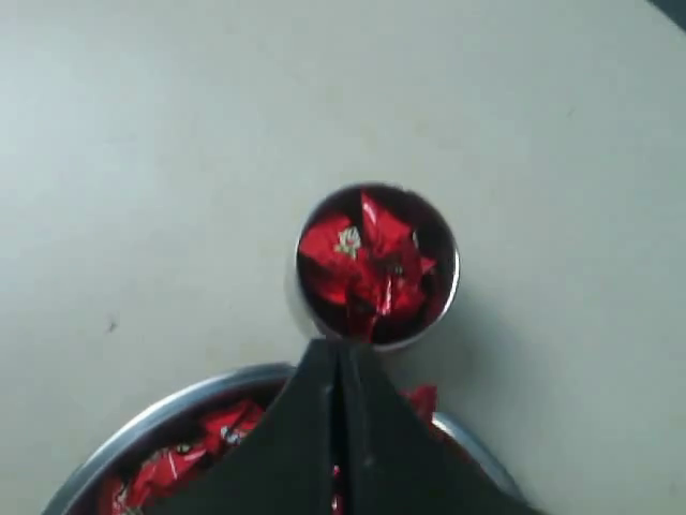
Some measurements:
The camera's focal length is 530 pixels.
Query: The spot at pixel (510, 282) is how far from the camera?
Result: Around 29 centimetres
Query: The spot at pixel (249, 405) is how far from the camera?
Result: Around 24 centimetres
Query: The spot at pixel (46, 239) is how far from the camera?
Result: Around 27 centimetres
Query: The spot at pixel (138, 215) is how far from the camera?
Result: Around 28 centimetres
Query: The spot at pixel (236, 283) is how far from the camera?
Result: Around 28 centimetres
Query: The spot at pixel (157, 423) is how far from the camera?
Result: Around 23 centimetres
